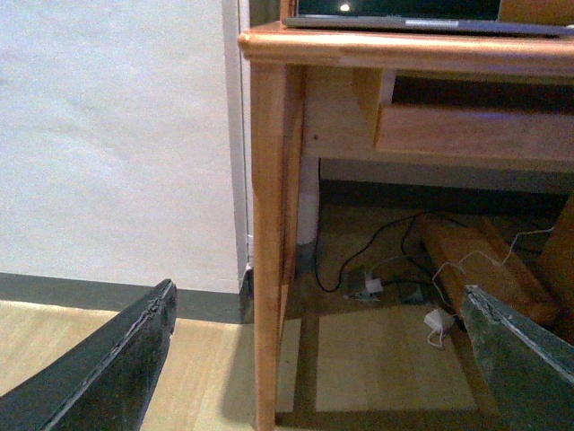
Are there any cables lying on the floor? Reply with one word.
Yes
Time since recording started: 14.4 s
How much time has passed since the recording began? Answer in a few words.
14.4 seconds
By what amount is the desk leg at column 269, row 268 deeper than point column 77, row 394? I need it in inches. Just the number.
16.9
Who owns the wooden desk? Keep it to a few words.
Can't tell from the photo.
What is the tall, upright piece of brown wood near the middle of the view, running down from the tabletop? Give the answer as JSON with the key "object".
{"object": "desk leg"}
